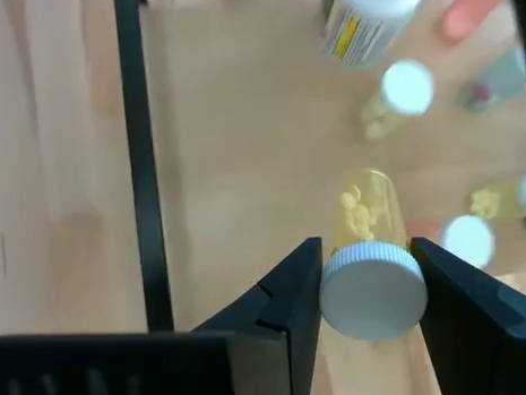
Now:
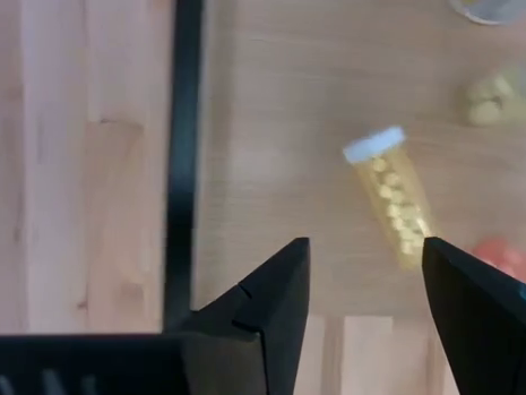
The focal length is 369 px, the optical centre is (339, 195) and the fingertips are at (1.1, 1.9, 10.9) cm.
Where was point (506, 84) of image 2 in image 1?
[381, 106]
